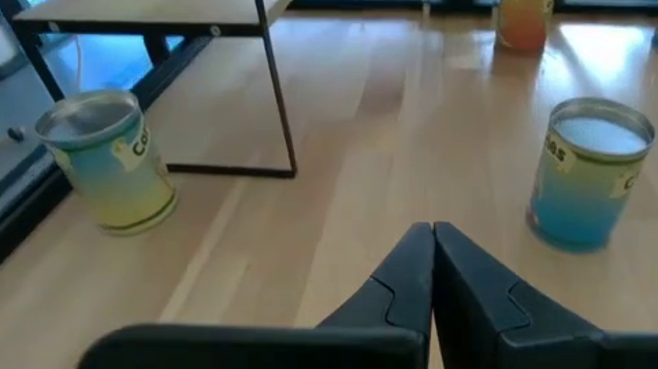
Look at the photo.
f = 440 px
- How far does the arm still need to advance before the fingertips are even with the blue-labelled can at pixel (601, 133)? No need to be exact.
- The remaining forward travel before the fingers are even with the blue-labelled can at pixel (601, 133) is 8 inches.
- how far left-right is the blue-labelled can at pixel (601, 133) relative to the hand
No need to be exact.
- The off-center distance of the blue-labelled can at pixel (601, 133) from the gripper centerline is 5 inches right.
